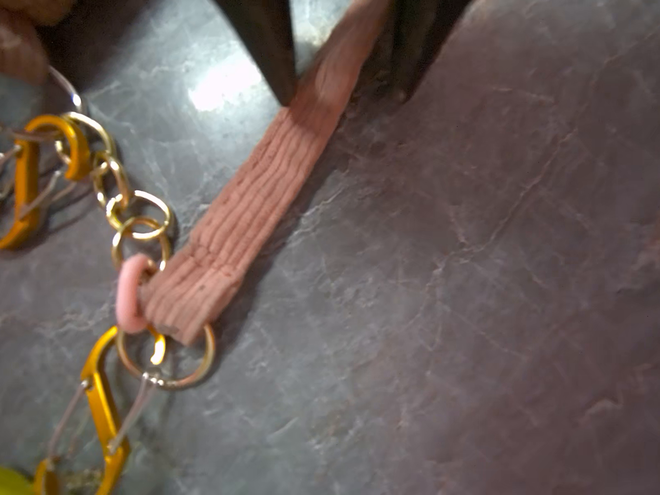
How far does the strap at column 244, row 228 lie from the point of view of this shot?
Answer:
9.3 centimetres
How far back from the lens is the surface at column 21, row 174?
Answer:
10.4 centimetres
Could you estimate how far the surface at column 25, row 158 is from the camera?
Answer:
10.4 centimetres
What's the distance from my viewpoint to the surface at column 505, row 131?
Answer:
9.4 centimetres
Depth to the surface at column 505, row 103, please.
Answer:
9.4 centimetres
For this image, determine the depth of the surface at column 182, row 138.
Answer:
10.3 centimetres
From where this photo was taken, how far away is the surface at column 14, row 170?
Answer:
10.5 centimetres
